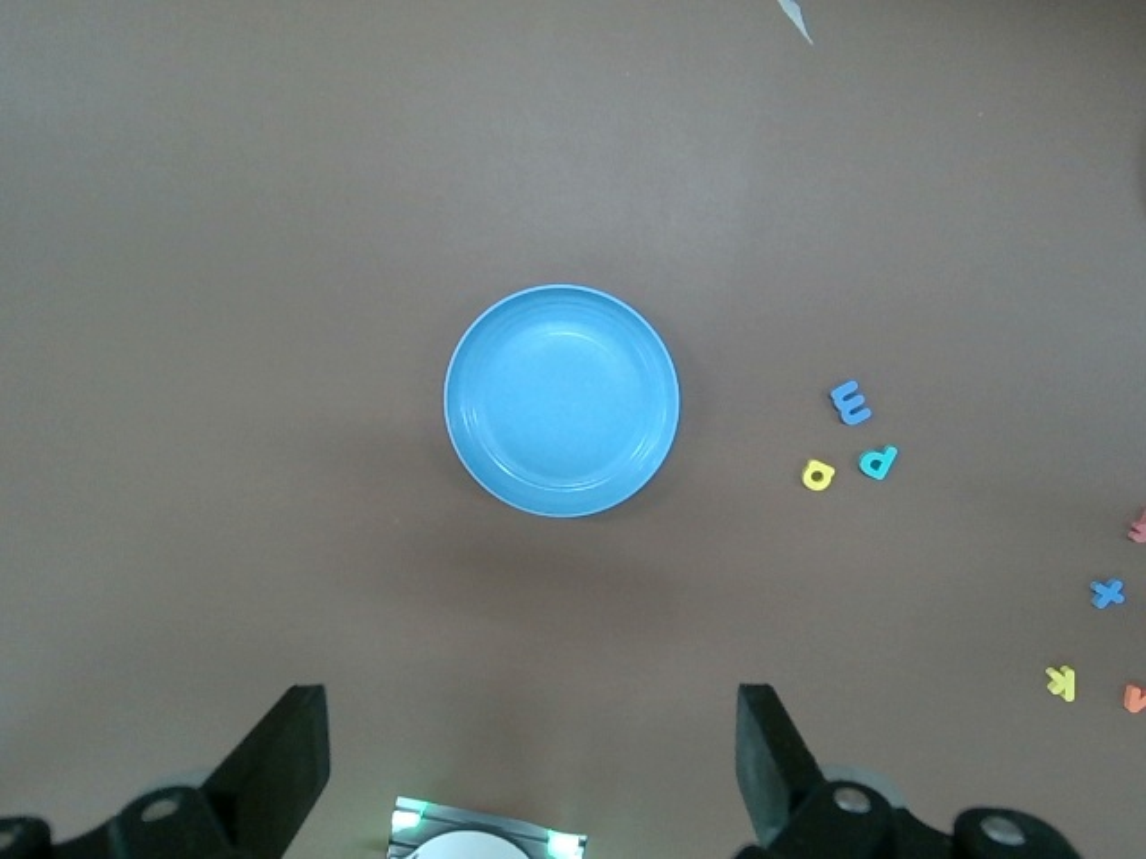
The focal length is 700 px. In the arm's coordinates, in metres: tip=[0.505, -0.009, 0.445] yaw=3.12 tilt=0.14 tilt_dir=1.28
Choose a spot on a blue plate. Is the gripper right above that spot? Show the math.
Blue plate: at (563, 401)
Where the gripper would land: (585, 393)
Offset right in the picture ≈ -0.019 m
Offset up in the picture ≈ -0.006 m
Picture right, in the arm's axes = (cos(yaw), sin(yaw)) = (cos(3.12), sin(3.12)) = (-1.000, 0.022)
Picture up, in the arm's axes = (-sin(yaw), cos(yaw)) = (-0.022, -1.000)
Move = offset right × picture right + offset up × picture up = -0.019 × (-1.000, 0.022) + (-0.006) × (-0.022, -1.000) = (0.019, 0.006) m
Target = tip + move = (0.505, -0.009) + (0.019, 0.006) = (0.524, -0.003) m
Length of the move = √(0.019² + 0.006²) = 0.01992 m
Lined up (within 0.02 m)? 0.01992 < 0.02, so yes
